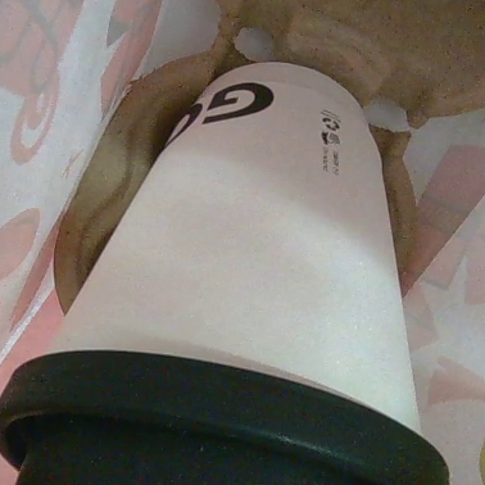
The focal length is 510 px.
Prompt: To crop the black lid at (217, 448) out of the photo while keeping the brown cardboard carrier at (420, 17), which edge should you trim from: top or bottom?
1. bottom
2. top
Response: 1

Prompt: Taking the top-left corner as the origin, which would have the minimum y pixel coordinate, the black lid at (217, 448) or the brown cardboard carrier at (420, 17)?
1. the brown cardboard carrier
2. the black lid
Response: 1

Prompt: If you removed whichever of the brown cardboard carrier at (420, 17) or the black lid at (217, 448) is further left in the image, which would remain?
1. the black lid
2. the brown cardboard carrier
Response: 2

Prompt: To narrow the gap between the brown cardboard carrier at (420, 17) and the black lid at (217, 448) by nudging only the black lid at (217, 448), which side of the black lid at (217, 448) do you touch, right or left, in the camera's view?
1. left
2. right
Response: 1

